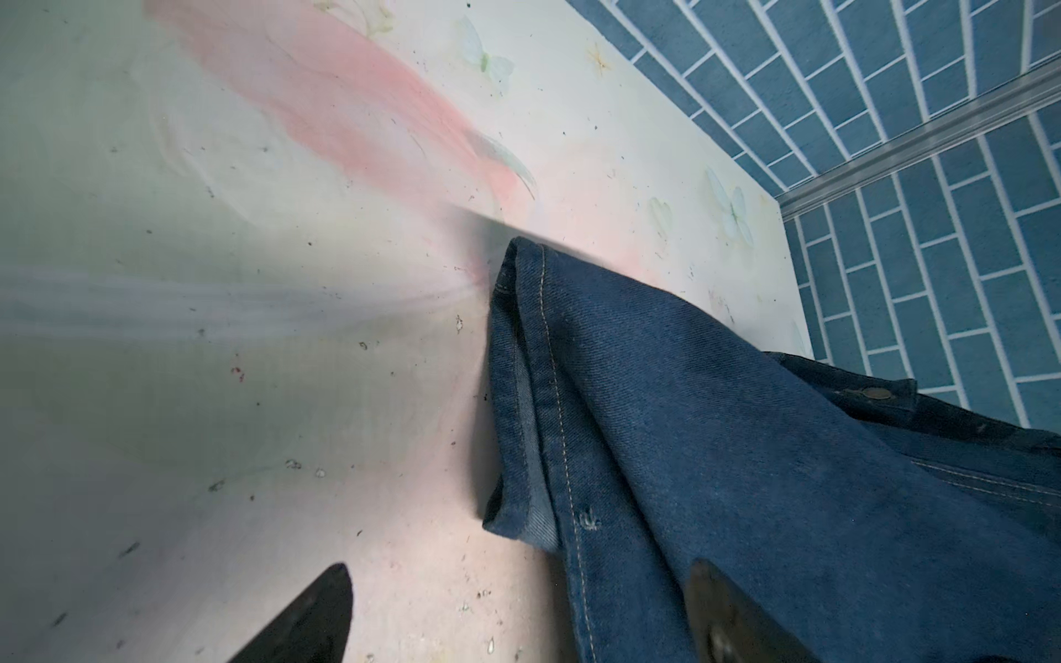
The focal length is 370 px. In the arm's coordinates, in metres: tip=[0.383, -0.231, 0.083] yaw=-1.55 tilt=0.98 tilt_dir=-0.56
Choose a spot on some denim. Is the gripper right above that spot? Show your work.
Denim: pixel (683, 447)
Where the gripper would land: (410, 528)
Error right in the picture ~ 0.113 m
Error up in the picture ~ 0.030 m
Picture right, in the arm's axes = (cos(yaw), sin(yaw)) = (cos(-1.55), sin(-1.55)) = (0.021, -1.000)
Picture up, in the arm's axes = (-sin(yaw), cos(yaw)) = (1.000, 0.021)
Move = error right * picture right + error up * picture up = 0.113 * (0.021, -1.000) + 0.030 * (1.000, 0.021) = (0.032, -0.112) m
Goal = tip + move = (0.383, -0.231) + (0.032, -0.112) = (0.415, -0.343) m
Length of the move = sqrt(0.032**2 + (-0.112)**2) = 0.116 m
Lined up (within 0.02 m)? 0.116 >= 0.02, so no
